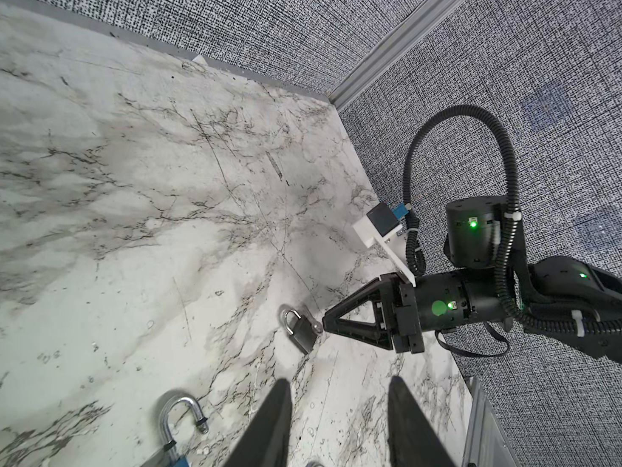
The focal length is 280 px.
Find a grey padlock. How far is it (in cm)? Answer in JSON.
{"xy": [303, 331], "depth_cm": 33.0}
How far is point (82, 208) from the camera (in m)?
0.225
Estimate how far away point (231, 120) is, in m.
0.393
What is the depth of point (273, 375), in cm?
29.2
